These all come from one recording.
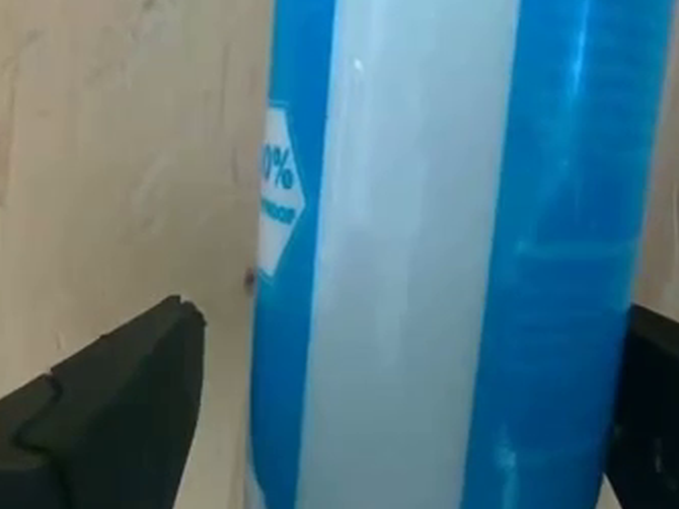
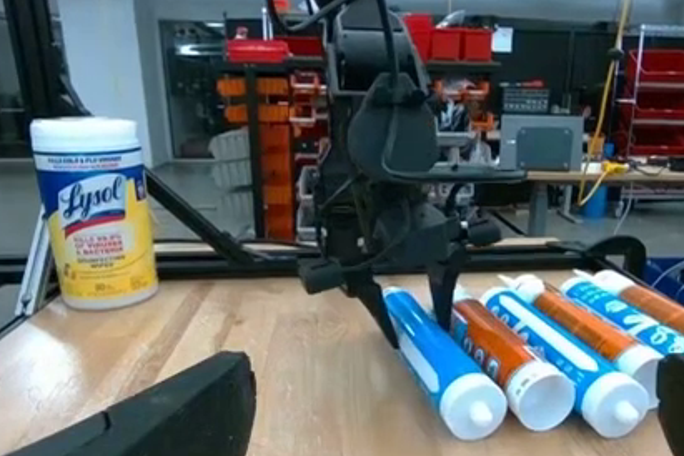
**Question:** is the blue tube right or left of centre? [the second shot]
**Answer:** Right

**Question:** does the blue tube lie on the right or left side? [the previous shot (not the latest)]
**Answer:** Right

